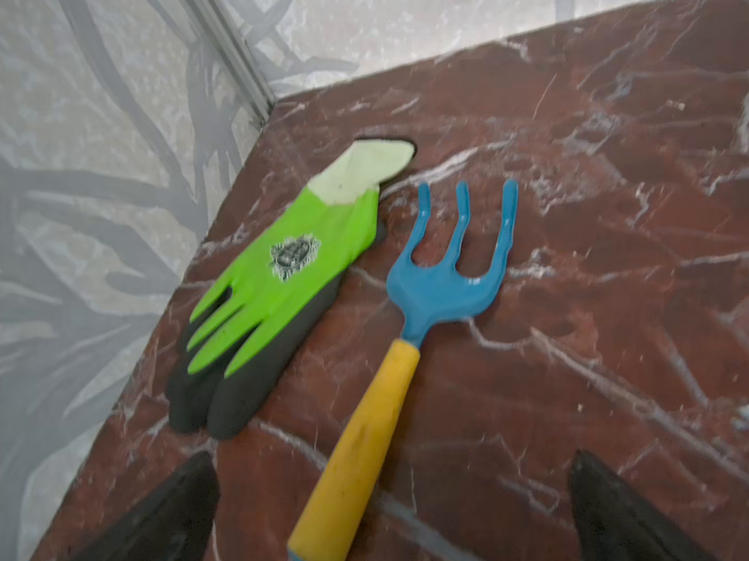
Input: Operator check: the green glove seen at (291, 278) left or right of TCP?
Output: left
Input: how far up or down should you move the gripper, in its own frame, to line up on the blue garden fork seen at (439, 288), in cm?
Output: down 2.0 cm
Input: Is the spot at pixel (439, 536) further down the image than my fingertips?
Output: yes
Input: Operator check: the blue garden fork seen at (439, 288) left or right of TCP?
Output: right
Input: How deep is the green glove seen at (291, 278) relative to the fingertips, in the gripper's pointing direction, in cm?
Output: 16.0 cm
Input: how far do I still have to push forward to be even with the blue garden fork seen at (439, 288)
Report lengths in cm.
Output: 12.9 cm
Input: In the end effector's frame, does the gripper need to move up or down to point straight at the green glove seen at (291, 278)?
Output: down
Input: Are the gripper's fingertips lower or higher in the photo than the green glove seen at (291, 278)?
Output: lower
